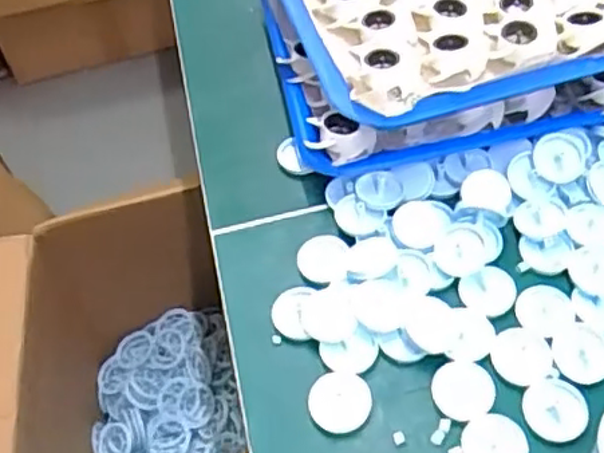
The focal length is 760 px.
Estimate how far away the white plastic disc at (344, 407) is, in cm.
38.9
